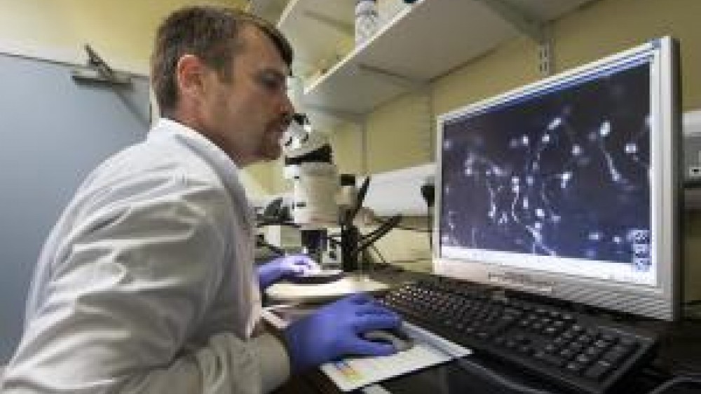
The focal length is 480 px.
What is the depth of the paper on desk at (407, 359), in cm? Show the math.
Edge pixels: (320, 368), (470, 351)
Physical span ~ 19.6 cm
Span in pixels = sqrt((470 - 320)**2 + (368 - 351)**2) = 151 px
Depth = focal length * physical span / span in pixels = 480 * 19.6 / 151 = 62.3 cm
